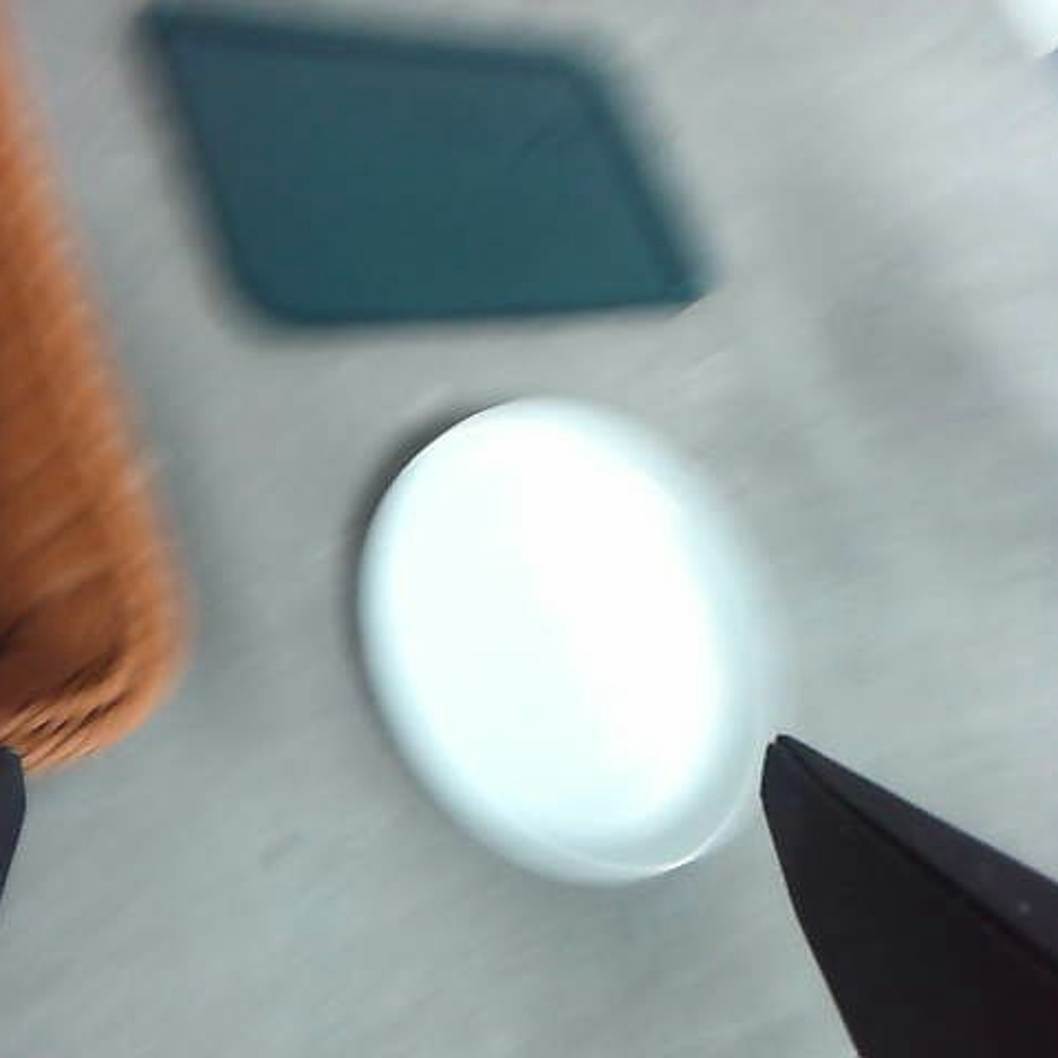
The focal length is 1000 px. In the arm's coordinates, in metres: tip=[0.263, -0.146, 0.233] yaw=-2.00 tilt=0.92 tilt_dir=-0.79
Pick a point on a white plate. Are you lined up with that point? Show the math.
White plate: pixel (558, 629)
Going straight down, the gripper lands at: (100, 938)
Offset right in the picture: about 0.164 m
Offset up in the picture: about 0.120 m
Picture right, in the arm's axes = (cos(yaw), sin(yaw)) = (cos(-2.00), sin(-2.00)) = (-0.416, -0.909)
Picture up, in the arm's axes = (-sin(yaw), cos(yaw)) = (0.909, -0.416)
Move = offset right * picture right + offset up * picture up = 0.164 * (-0.416, -0.909) + 0.120 * (0.909, -0.416) = (0.041, -0.199) m
Target = tip + move = (0.263, -0.146) + (0.041, -0.199) = (0.304, -0.345) m
Distance to move = sqrt(0.041^2 + (-0.199)^2) = 0.203 m
Lined up (within 0.02 m)? 0.203 >= 0.02, so no
